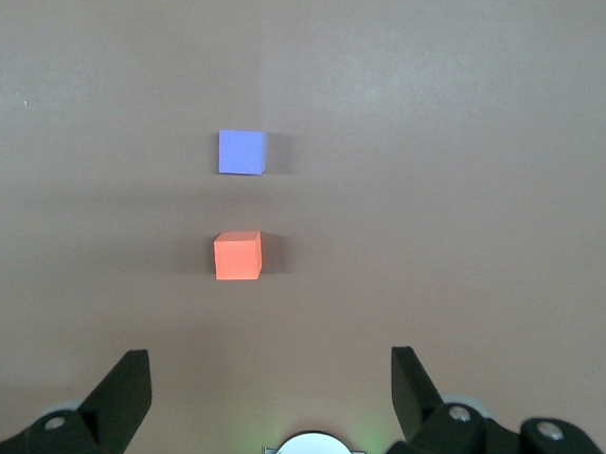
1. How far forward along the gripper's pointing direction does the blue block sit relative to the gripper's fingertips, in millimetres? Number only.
429
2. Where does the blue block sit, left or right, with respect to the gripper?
left
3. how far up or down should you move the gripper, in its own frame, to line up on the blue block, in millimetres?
up 95
